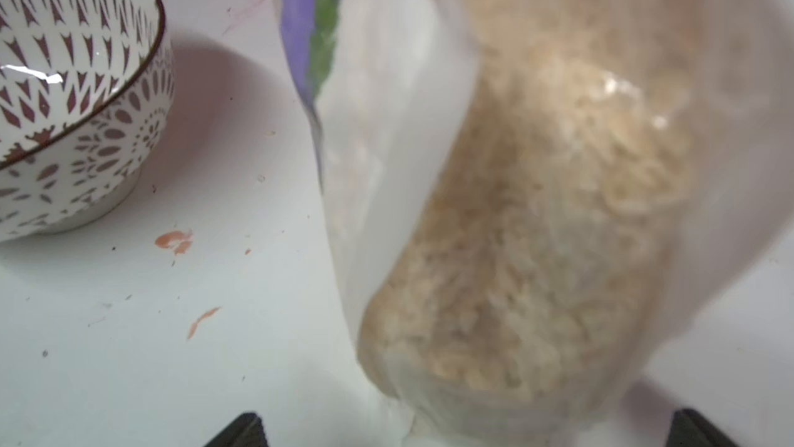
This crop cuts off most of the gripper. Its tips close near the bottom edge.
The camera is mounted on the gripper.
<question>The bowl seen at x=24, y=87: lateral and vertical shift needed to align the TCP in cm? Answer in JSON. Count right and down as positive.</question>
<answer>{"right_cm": -18.7, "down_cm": -4.7}</answer>
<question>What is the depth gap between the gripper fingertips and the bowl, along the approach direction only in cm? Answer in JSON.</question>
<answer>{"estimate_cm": 11.4}</answer>
